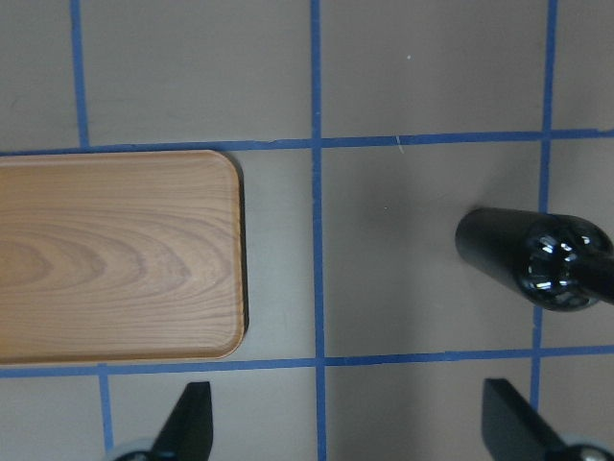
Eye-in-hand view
is the point at (563,239) nearer to camera compared to the point at (318,261) -> yes
What depth would a depth sensor at the camera report for the point at (74,352), in mm? -> about 494mm
Estimate depth: the point at (345,170). Measure in mm. -> about 473mm
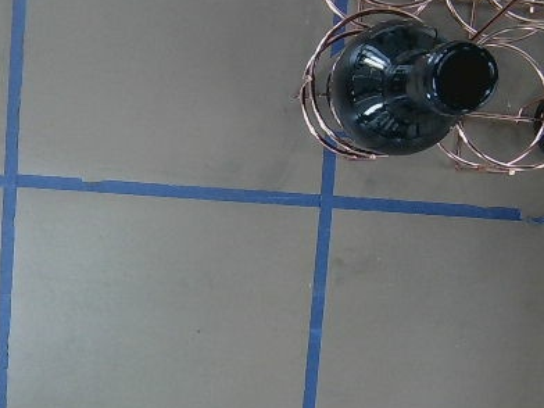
What depth would a depth sensor at the camera report for the point at (57,4), in mm? -> about 488mm
Estimate depth: the point at (61,129). Measure in mm. -> about 493mm
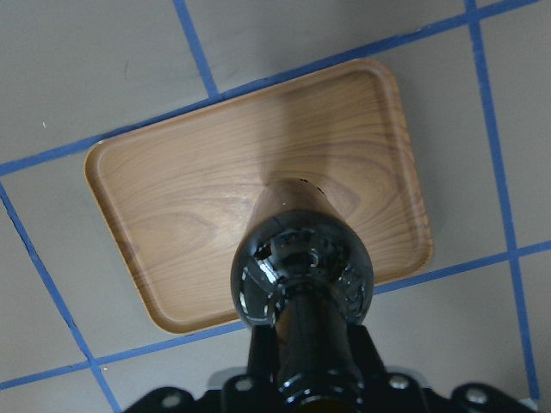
What depth would a depth sensor at the camera report for the point at (93,280), in mm? -> about 436mm
Estimate depth: the point at (405,82). Measure in mm. -> about 370mm
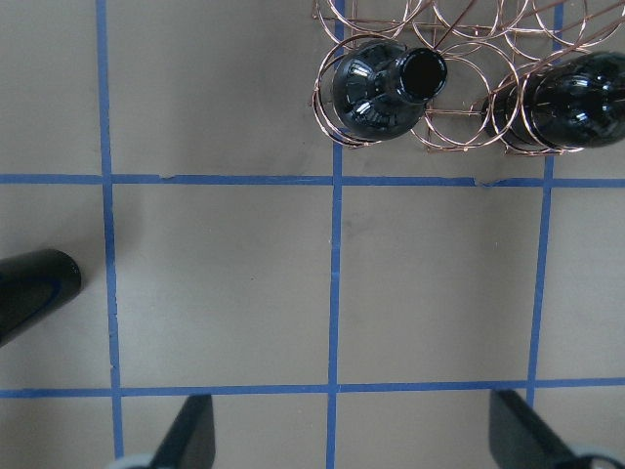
What depth would a depth sensor at the camera report for the point at (106,444), in mm? -> about 519mm
Estimate depth: the point at (294,309). Measure in mm. -> about 511mm
